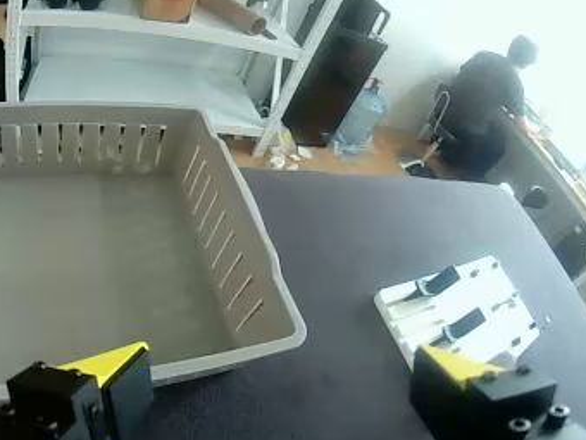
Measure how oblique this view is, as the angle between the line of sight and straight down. 50°
